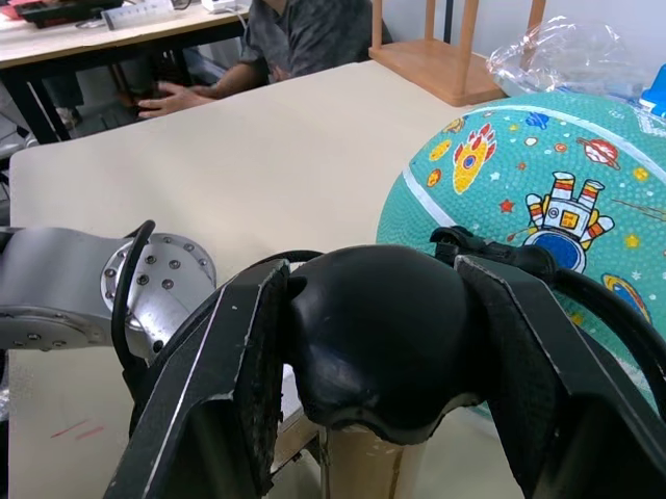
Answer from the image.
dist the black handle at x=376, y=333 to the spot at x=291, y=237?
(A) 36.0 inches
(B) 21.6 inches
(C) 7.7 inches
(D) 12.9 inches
(D) 12.9 inches
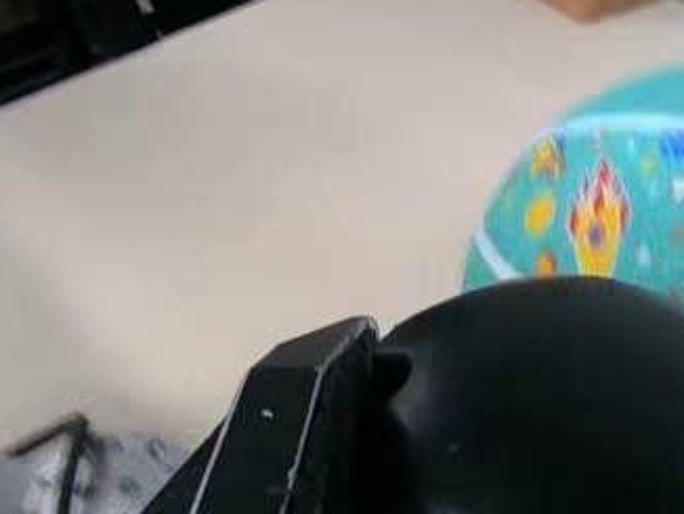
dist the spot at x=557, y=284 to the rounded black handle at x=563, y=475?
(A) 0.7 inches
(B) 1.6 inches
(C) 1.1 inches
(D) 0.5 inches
(C) 1.1 inches
